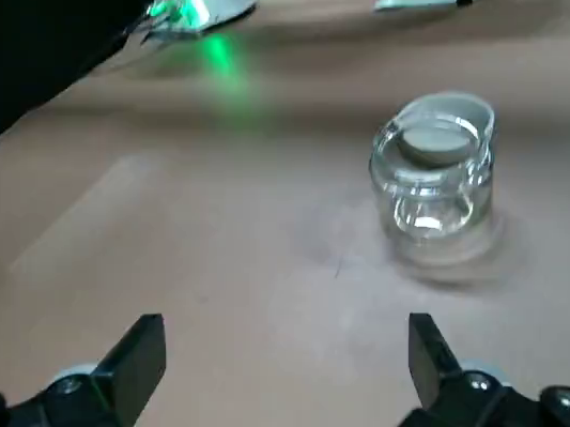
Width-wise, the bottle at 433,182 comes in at 86 mm.
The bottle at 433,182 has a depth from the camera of 283 mm.
